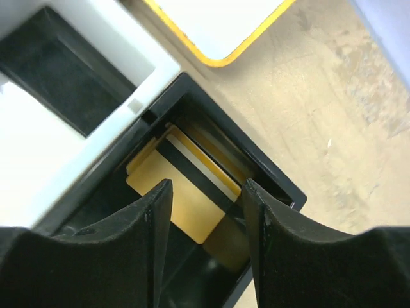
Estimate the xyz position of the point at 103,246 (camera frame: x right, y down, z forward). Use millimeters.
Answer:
(-23, 19, 54)

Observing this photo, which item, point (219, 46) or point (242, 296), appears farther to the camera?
point (242, 296)

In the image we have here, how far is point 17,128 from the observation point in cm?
17.7

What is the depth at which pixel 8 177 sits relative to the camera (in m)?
0.176

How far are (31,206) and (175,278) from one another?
0.138 metres

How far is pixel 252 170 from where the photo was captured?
175 mm

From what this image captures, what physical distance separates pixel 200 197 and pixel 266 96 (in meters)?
0.121

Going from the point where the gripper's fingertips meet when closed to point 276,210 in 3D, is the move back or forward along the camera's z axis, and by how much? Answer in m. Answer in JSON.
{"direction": "back", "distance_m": 0.055}

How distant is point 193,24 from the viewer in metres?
0.193

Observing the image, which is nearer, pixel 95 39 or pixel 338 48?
pixel 95 39

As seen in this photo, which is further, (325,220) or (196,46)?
(325,220)

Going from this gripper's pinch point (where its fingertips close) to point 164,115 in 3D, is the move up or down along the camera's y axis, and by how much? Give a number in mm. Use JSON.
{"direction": "up", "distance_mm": 39}

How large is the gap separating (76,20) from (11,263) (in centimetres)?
17.7

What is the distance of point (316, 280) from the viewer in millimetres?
56

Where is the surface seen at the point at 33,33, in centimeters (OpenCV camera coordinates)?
(-12.2, -8.6, 17.3)

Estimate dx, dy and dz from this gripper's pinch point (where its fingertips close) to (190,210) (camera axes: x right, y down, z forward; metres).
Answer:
(-0.014, 0.030, 0.068)

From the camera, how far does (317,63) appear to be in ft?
0.903

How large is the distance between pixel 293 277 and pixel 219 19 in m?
0.187

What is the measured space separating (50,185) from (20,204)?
0.284ft

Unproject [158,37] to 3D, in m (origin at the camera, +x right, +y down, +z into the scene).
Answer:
(-0.043, -0.102, 0.213)

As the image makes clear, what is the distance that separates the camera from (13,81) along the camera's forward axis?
0.568 ft

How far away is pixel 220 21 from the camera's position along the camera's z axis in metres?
0.192

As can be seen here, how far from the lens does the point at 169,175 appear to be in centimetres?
21.0

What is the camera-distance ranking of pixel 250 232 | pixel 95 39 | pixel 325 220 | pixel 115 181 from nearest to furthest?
pixel 250 232
pixel 95 39
pixel 115 181
pixel 325 220

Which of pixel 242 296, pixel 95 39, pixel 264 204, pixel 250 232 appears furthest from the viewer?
pixel 242 296

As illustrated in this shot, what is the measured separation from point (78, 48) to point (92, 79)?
0.024 metres

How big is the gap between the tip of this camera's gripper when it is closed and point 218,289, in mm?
79
